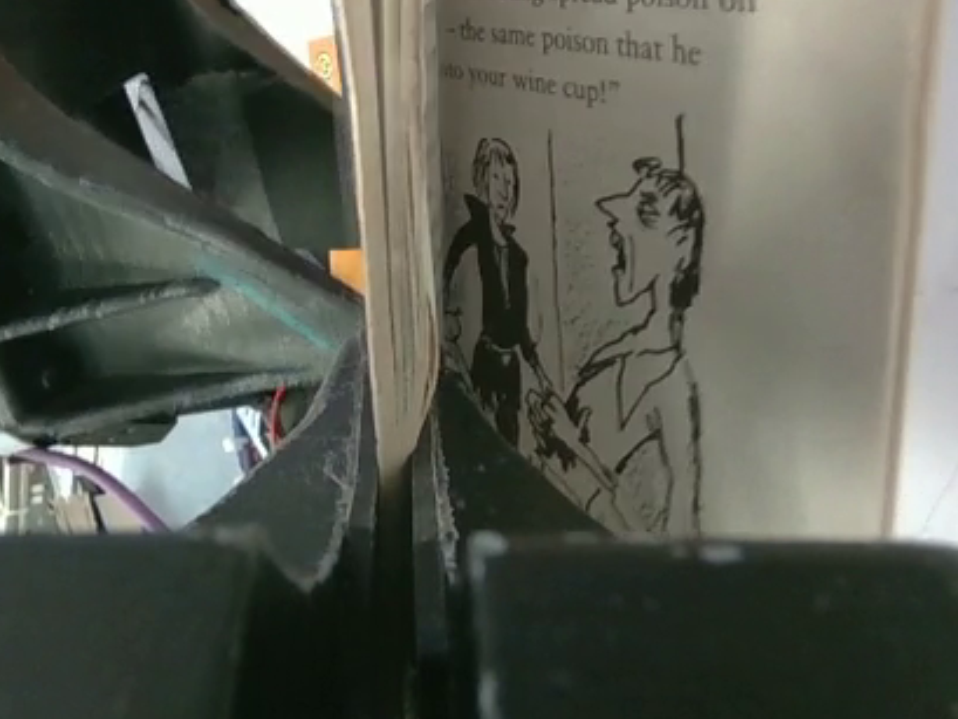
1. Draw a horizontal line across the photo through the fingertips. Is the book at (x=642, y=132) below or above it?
above
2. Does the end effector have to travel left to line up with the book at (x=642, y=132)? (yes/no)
no
